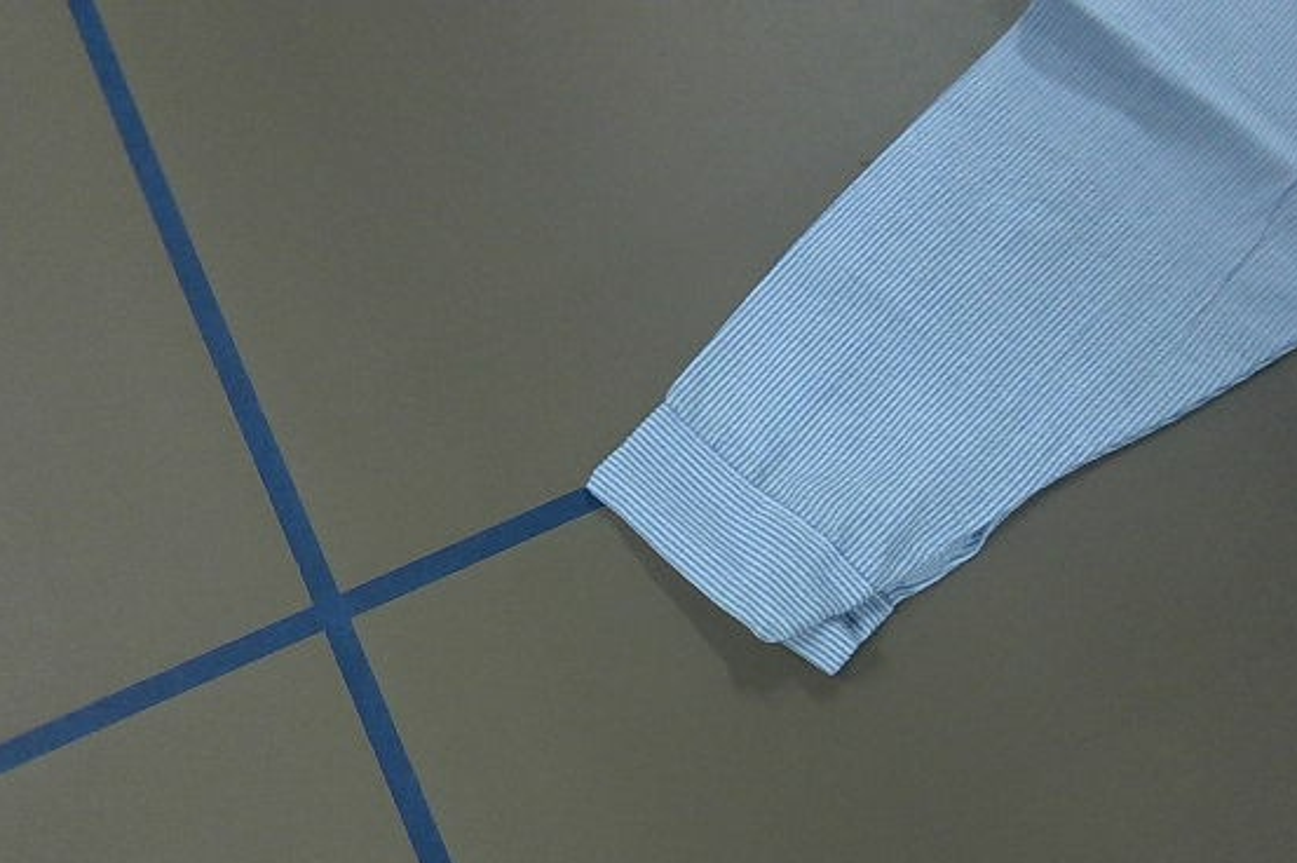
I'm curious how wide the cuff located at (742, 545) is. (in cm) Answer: approximately 4.3 centimetres
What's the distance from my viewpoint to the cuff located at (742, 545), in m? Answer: approximately 0.394 metres
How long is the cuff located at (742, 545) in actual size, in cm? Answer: approximately 11.2 centimetres
